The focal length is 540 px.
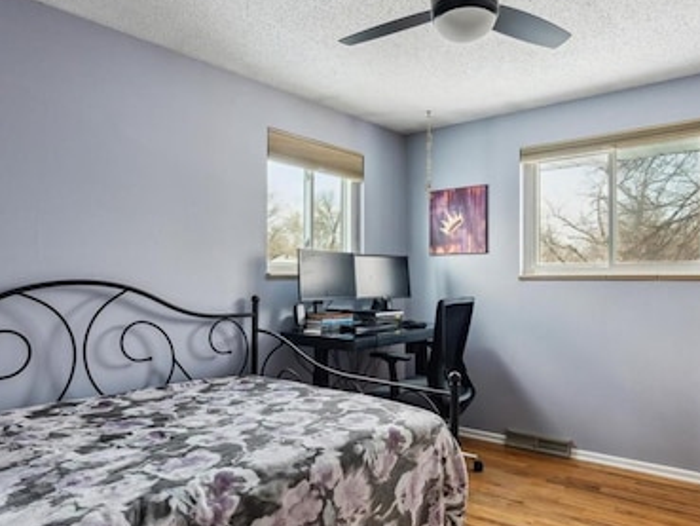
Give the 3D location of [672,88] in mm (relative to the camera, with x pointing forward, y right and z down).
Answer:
(3022, 1862, -1002)

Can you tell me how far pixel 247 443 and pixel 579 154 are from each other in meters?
2.75

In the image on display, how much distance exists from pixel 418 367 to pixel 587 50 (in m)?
2.15

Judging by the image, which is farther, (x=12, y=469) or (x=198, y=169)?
(x=198, y=169)

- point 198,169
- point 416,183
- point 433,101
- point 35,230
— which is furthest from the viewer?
point 416,183

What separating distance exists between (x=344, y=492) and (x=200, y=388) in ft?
3.78

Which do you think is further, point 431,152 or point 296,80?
point 431,152

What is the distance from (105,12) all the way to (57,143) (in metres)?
0.61

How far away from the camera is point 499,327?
12.1 ft

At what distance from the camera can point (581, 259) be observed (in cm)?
344

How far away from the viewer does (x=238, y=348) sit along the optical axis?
3147mm

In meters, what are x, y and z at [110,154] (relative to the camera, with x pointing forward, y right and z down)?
(2.63, -1.08, -0.49)

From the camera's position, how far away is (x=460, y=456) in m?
2.11

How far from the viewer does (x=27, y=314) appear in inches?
92.3

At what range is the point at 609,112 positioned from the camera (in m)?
3.26

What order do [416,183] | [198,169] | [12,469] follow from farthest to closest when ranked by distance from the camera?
[416,183], [198,169], [12,469]

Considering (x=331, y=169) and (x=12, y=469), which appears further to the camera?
(x=331, y=169)

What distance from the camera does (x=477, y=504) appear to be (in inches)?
105

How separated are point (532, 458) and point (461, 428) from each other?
65 cm

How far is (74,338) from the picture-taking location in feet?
8.14

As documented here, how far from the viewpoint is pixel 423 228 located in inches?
165

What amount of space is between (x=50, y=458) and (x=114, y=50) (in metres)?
1.88

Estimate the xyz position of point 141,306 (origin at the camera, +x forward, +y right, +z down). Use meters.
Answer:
(2.72, -0.99, 0.22)
